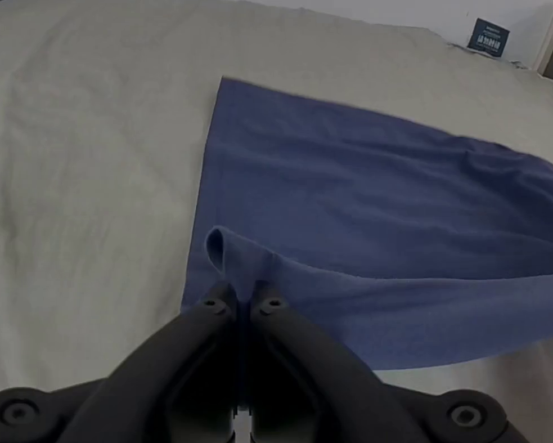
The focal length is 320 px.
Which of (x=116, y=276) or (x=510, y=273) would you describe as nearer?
(x=116, y=276)

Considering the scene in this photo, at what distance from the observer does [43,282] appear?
20.9 cm

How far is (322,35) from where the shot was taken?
0.644 m

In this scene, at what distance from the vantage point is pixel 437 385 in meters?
0.224

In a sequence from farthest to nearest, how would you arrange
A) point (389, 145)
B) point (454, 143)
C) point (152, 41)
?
point (152, 41)
point (454, 143)
point (389, 145)

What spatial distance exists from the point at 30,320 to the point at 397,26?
114.0 cm

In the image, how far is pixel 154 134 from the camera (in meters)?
0.330

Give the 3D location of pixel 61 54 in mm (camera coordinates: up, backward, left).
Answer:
(265, -402, 366)

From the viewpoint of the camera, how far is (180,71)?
0.423 m

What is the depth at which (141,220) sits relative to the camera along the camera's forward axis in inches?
10.42

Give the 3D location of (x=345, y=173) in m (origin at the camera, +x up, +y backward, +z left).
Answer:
(0.050, -0.335, -0.074)

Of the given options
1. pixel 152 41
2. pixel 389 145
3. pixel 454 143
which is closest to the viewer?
pixel 389 145

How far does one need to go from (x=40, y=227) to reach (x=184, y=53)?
0.375m

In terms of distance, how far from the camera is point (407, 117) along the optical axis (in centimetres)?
45.8

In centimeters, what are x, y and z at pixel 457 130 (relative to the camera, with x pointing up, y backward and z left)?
(13.4, -46.5, -30.5)

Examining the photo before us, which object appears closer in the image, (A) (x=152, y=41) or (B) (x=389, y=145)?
(B) (x=389, y=145)

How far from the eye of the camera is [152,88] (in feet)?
1.254

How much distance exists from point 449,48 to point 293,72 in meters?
0.667

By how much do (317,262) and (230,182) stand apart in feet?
0.370

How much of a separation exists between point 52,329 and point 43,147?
20.8cm

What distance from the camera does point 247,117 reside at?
369 millimetres

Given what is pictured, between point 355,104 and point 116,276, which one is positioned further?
point 355,104

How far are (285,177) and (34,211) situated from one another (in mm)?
246
